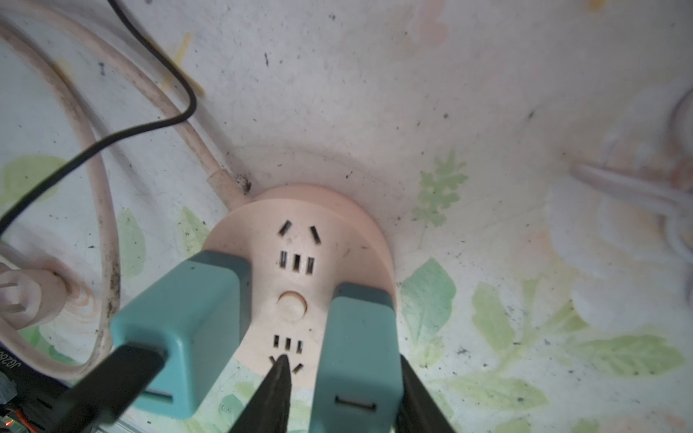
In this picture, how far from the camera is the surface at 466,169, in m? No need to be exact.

0.11 m

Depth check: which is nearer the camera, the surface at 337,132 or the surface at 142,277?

the surface at 337,132

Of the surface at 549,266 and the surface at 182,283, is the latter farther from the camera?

no

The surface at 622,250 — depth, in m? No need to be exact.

0.12 m

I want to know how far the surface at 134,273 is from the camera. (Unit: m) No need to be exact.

0.16 m

